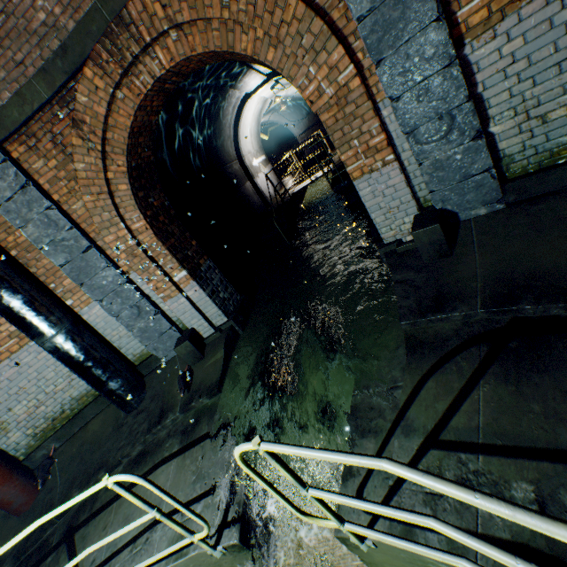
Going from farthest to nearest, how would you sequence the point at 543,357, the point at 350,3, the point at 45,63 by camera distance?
1. the point at 45,63
2. the point at 350,3
3. the point at 543,357

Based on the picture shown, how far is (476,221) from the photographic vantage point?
340 cm

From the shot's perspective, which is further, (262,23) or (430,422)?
(262,23)

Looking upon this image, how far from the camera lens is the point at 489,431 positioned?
204cm

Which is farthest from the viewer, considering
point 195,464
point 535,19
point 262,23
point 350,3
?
point 195,464

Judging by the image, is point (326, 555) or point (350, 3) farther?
point (326, 555)

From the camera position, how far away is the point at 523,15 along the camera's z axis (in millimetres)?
2410

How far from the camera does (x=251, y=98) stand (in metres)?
10.4

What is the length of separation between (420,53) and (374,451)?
12.2 ft

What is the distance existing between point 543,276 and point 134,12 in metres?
5.31

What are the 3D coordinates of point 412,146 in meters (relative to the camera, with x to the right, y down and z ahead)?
(1.48, -1.57, 3.26)

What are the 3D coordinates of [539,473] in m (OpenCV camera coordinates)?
(1.56, 1.16, 1.73)

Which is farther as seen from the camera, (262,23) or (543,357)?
(262,23)

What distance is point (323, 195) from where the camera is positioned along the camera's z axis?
12633 millimetres

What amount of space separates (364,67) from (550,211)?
2481 millimetres

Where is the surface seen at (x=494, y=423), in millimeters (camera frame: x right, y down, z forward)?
(1539, 1016, 2064)

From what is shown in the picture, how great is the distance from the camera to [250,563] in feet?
8.81

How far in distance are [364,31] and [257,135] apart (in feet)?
43.7

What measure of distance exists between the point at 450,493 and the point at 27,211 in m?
5.90

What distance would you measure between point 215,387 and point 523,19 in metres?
5.36

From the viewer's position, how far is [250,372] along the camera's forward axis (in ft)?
14.9

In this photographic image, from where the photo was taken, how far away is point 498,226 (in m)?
3.21

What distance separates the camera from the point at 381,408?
2709mm
